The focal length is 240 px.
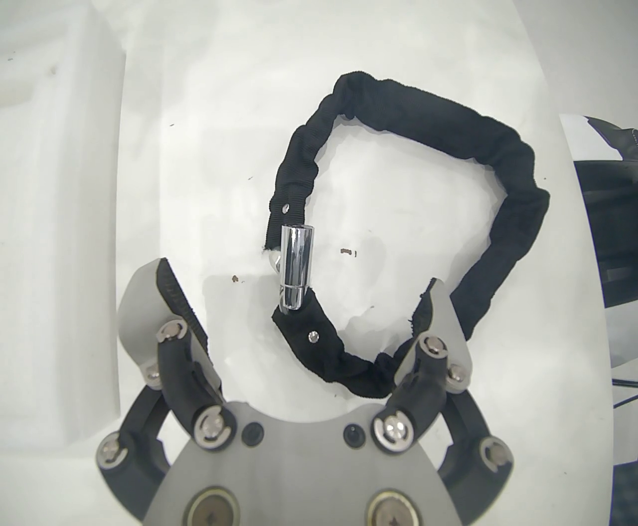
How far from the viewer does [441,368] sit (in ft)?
0.25

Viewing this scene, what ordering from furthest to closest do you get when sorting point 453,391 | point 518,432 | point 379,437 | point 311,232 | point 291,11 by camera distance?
point 291,11 > point 518,432 > point 311,232 > point 453,391 > point 379,437

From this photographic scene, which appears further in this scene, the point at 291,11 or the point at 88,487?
the point at 291,11

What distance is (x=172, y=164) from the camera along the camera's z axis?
179mm

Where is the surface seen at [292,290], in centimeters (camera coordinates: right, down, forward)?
(-0.7, 1.3, 13.6)

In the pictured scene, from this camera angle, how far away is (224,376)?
0.519 feet

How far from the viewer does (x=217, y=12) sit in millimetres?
198

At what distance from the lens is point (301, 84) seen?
0.621 feet

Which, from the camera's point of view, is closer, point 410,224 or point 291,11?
point 410,224

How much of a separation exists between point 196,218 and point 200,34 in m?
0.17

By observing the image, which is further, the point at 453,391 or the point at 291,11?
the point at 291,11

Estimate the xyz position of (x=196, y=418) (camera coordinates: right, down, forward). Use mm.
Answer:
(-30, 41, 63)

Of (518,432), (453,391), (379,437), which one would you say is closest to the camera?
(379,437)

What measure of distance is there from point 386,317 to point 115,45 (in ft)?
1.01

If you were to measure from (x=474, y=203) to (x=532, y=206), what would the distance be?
1.41 inches

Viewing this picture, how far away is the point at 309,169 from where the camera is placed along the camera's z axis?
16.4 cm

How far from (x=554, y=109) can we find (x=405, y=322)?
0.781ft

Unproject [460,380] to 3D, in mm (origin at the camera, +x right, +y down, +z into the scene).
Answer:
(53, 39, 79)

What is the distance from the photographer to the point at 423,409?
0.221 feet

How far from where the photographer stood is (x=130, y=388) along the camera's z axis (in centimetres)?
15.6

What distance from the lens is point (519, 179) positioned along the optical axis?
0.16 meters

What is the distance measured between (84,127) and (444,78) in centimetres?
28.1

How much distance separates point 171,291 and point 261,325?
79 mm
